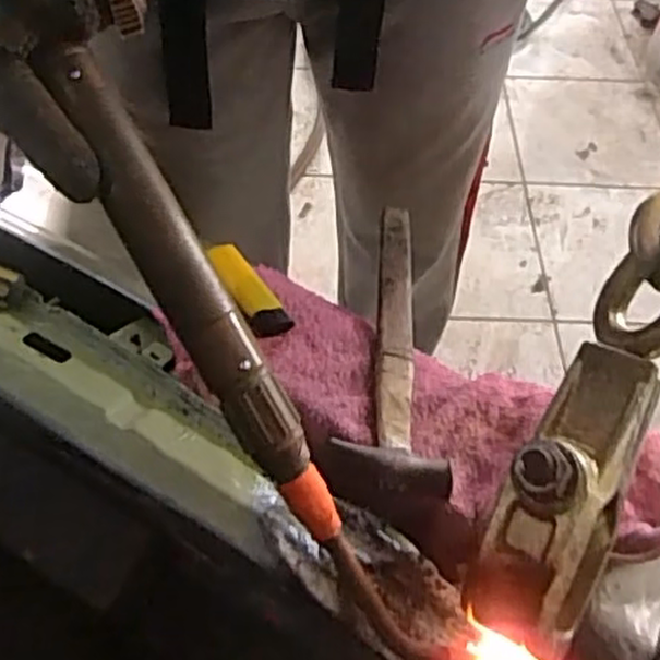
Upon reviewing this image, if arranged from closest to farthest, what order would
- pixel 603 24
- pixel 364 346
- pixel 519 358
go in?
1. pixel 364 346
2. pixel 519 358
3. pixel 603 24

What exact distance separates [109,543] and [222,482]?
91 mm

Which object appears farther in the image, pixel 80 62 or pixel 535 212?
pixel 535 212

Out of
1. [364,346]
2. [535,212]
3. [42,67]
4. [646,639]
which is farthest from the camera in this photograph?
[535,212]

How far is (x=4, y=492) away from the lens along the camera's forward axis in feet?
1.53

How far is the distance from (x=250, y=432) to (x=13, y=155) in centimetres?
26.5

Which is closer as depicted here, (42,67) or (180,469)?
(42,67)

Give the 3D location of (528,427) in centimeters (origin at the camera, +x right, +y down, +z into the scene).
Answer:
(11.3, 5.2, 47.1)

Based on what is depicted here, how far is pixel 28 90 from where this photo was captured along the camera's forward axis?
29.1 cm

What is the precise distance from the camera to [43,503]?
1.516ft

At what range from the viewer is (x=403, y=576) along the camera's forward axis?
0.39 m

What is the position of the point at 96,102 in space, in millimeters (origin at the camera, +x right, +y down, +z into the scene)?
(-93, -92, 308)

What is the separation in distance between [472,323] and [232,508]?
38.46 inches

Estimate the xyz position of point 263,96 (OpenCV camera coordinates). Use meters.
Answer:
(-0.056, -0.199, 0.653)

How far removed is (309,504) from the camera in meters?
0.33

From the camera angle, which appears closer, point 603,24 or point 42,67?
point 42,67

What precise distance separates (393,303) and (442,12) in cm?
21.1

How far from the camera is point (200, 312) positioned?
31.8 cm

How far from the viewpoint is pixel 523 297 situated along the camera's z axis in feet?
4.46

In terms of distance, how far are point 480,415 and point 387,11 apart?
27.7 cm

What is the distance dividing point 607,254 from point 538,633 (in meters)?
1.21

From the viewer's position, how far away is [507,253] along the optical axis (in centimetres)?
141.6

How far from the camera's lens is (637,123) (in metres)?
1.64
